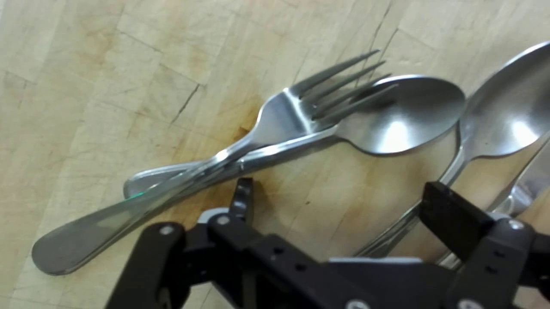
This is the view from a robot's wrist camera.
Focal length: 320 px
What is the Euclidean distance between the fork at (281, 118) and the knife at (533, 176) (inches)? 5.4
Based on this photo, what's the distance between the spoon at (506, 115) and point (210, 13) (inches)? 6.1
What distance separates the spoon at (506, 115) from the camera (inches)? 6.2
